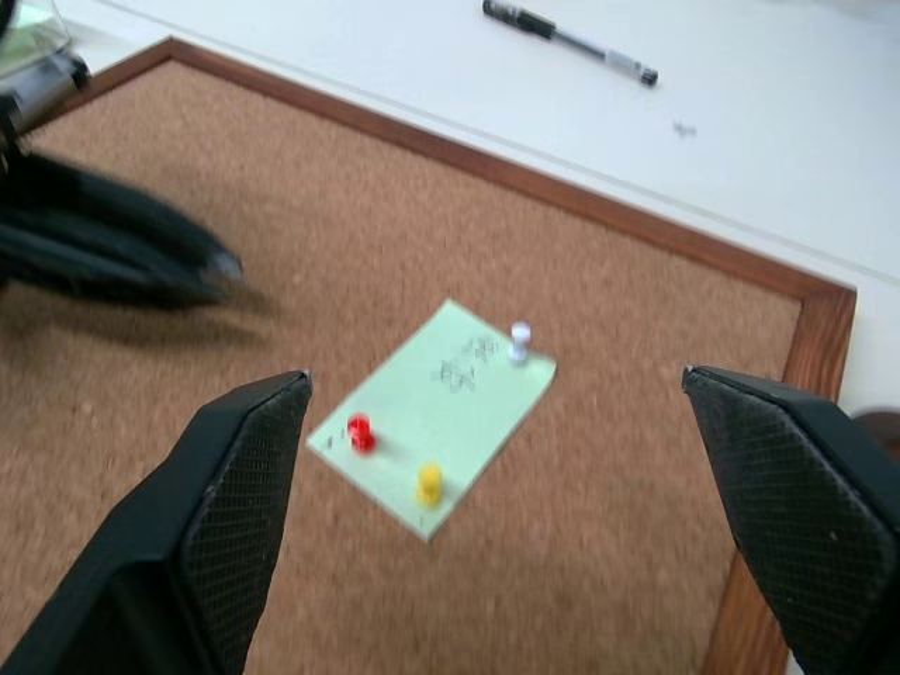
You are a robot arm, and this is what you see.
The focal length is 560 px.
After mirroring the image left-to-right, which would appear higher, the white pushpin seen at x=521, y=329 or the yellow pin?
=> the white pushpin
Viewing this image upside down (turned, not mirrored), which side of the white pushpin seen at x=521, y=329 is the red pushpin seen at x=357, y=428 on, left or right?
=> right
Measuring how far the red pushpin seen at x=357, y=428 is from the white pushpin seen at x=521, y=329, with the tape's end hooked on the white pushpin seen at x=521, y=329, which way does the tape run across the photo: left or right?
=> left
